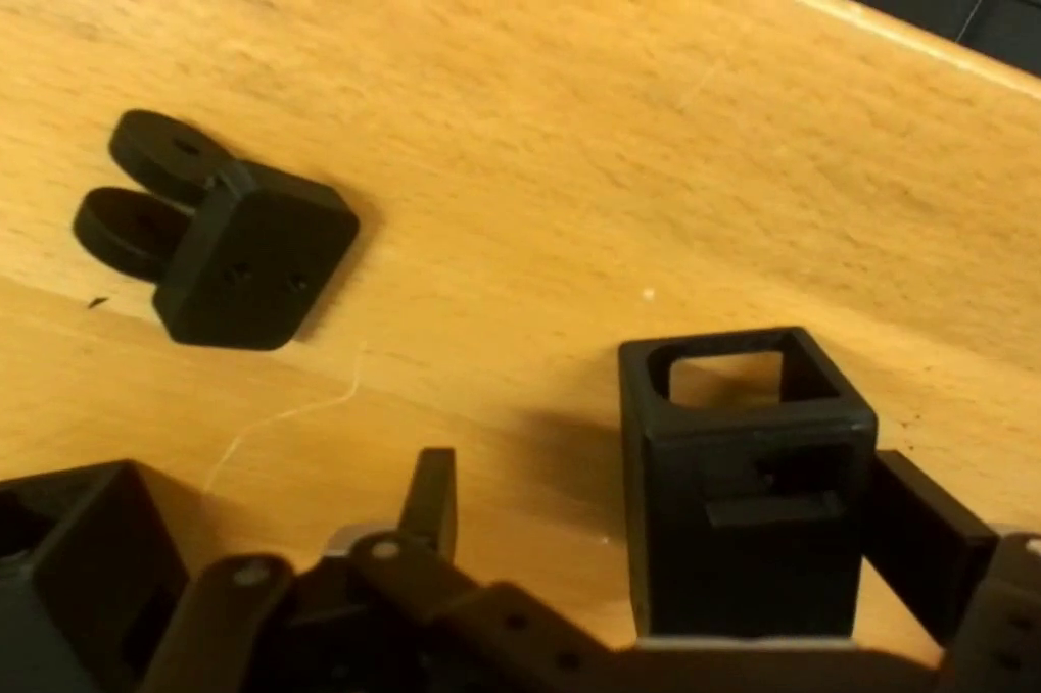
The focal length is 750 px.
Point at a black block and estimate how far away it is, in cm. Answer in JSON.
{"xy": [747, 478], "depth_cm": 14.7}
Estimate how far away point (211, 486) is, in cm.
20.0
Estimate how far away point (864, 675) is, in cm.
9.1
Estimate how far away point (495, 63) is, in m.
0.153
